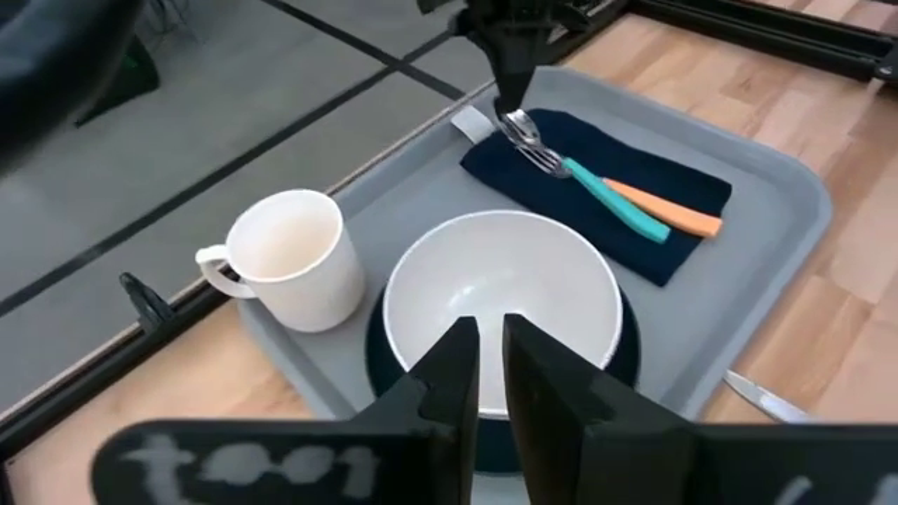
Question: how much further does the gripper need to advance to be level with the tray at column 699, row 314
Report lengths in mm. A rough figure will do. Just the number.
Answer: 224

Question: What is the separation between the fingertips and the teal handle at column 637, row 219 in mm? A rough figure will do. Just the number.
Answer: 334

Question: Left/right offset of the tray at column 699, row 314 with respect to the end effector in mm? A rough figure will do. Just the number. Count right as positive.
Answer: 184

